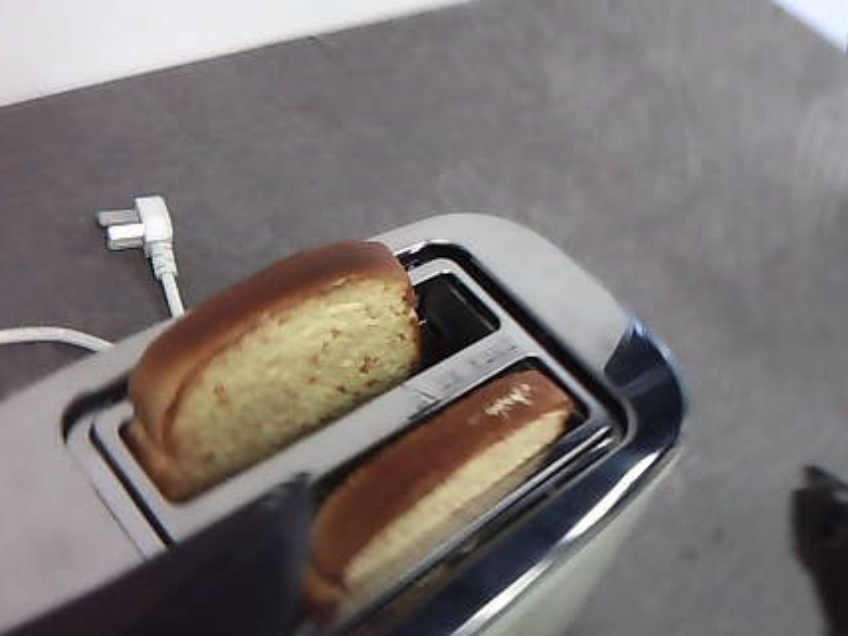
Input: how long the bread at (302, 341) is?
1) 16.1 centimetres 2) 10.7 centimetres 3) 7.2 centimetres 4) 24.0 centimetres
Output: 2)
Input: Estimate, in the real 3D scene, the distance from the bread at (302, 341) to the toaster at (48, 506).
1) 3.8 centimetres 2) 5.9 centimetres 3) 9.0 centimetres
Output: 3)
